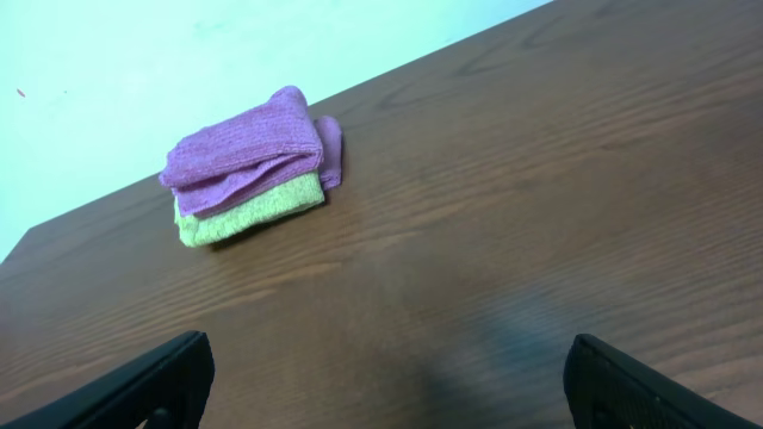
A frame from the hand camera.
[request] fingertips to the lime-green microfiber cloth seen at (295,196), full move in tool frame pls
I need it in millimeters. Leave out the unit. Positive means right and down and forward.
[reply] -87, 77, 276
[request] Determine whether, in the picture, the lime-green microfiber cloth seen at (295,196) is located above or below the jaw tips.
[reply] above
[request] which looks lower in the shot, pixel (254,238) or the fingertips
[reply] the fingertips
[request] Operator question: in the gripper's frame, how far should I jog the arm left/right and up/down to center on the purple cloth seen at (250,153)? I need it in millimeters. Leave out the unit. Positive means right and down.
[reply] -123, 33
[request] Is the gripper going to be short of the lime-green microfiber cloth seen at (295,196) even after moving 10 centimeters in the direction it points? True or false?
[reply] true
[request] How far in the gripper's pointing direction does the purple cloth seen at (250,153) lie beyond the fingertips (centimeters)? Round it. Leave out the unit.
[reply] 27
